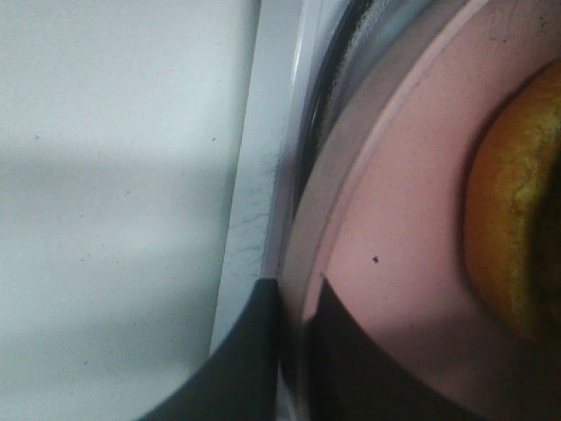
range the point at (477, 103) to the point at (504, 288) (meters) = 0.055
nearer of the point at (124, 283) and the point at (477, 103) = point at (477, 103)
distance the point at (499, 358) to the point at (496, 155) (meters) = 0.073
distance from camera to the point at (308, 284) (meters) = 0.092
